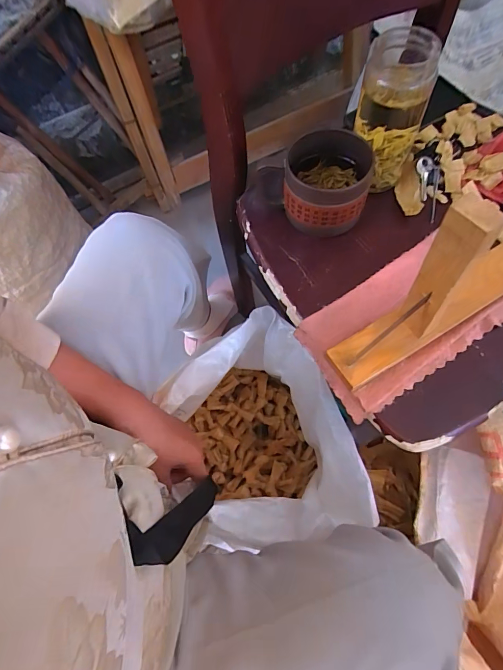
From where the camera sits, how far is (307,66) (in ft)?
3.599

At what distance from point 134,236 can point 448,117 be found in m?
0.454

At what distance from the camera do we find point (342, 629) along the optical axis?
0.953ft

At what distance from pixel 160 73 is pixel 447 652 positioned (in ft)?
3.396

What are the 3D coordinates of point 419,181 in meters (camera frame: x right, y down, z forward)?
(0.209, -0.192, 0.470)

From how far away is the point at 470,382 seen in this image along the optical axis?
1.231 feet

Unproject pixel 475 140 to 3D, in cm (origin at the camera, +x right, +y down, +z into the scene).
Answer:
(29.7, -25.8, 50.0)

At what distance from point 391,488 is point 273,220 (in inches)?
21.66

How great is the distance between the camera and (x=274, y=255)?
458mm

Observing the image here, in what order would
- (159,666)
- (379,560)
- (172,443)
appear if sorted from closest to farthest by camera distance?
1. (159,666)
2. (379,560)
3. (172,443)

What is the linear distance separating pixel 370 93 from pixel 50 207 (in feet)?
1.921

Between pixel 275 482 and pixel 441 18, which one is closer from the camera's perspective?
pixel 441 18

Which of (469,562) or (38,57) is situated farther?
(38,57)

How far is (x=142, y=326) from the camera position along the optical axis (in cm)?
43.6

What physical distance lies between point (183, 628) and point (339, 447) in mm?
265

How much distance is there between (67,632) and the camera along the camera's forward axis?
0.443 feet

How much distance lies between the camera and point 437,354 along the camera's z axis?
383mm

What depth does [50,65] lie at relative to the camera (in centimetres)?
77.9

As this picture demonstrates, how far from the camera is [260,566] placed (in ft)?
1.173

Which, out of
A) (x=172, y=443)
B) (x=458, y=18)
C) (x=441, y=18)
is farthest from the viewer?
(x=458, y=18)

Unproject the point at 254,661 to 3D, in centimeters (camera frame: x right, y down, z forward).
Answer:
(0.3, 25.9, 29.9)

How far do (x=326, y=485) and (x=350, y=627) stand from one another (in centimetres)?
21.4
